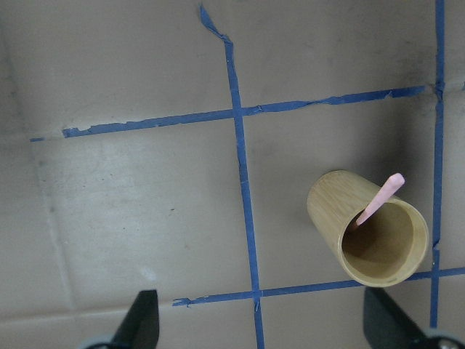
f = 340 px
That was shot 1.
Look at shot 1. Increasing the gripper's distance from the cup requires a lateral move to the left.
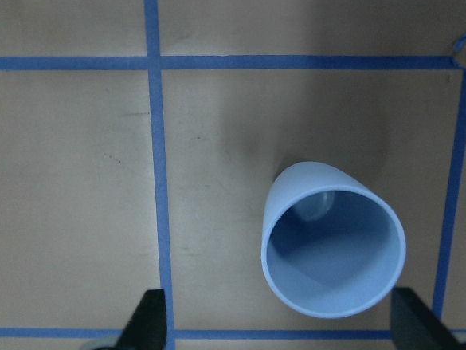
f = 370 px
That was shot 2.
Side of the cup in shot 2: right.
